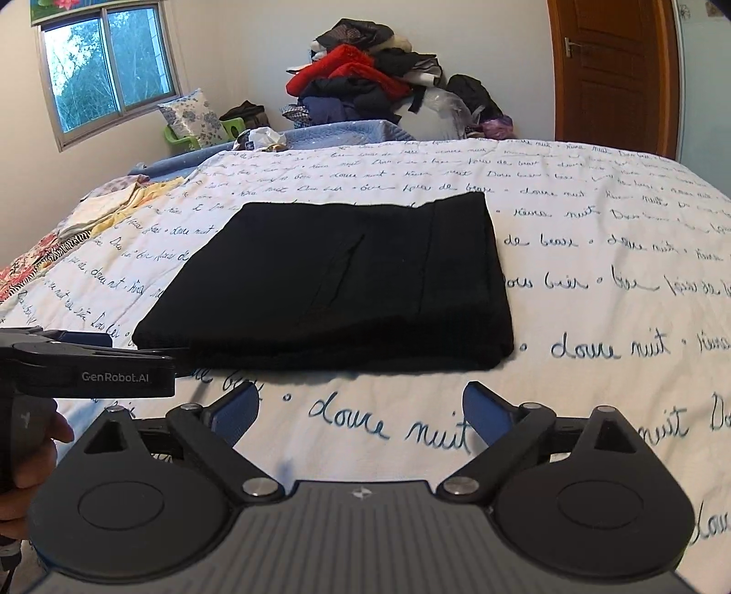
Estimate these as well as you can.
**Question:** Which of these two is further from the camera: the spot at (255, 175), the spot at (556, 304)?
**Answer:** Seen from the camera, of the spot at (255, 175) and the spot at (556, 304) the further one is the spot at (255, 175).

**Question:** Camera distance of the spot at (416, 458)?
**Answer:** The spot at (416, 458) is at a depth of 15 cm.

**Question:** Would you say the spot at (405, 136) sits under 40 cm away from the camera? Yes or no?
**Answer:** no

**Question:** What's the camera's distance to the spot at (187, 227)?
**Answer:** Along the camera's viewing axis, the spot at (187, 227) is 45 cm out.

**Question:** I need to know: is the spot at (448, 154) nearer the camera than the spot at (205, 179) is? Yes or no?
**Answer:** yes

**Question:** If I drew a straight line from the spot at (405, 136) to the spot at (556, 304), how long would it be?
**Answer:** The Euclidean distance from the spot at (405, 136) to the spot at (556, 304) measures 91 cm.

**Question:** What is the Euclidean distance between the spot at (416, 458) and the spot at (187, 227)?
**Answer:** The actual distance between the spot at (416, 458) and the spot at (187, 227) is close to 45 cm.

